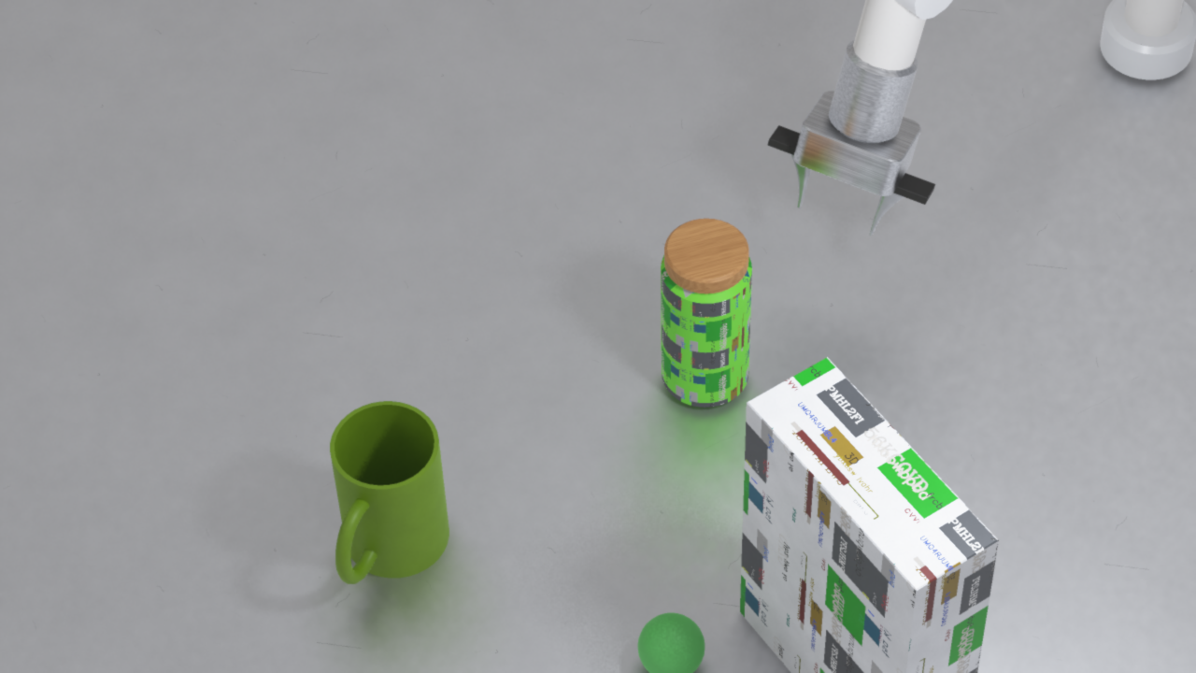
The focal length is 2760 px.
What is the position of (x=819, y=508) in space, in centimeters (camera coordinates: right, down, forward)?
(12.8, 9.9, 159.2)

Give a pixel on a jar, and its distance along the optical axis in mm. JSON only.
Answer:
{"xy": [705, 312], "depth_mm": 1806}

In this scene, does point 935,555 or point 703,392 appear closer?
point 935,555

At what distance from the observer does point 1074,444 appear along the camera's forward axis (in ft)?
6.128

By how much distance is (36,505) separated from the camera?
6.090ft

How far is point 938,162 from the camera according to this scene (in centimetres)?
203.0

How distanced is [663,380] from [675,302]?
10.1cm

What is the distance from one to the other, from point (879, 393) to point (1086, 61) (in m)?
0.359

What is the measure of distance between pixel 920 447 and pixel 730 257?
19.7cm

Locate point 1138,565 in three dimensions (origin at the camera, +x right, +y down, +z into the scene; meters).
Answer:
(0.354, 0.150, 1.806)

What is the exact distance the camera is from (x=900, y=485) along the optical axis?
157.3cm

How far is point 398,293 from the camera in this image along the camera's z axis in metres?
1.964

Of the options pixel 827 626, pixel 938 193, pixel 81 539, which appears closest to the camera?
pixel 827 626

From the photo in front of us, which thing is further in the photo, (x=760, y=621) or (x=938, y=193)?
(x=938, y=193)

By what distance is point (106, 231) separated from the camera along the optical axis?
79.01 inches

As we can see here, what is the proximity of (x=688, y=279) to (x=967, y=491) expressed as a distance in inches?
9.54

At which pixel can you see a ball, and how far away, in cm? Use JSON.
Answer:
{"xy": [671, 644], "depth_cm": 172.9}

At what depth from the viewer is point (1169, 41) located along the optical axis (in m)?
2.053

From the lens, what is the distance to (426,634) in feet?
5.858
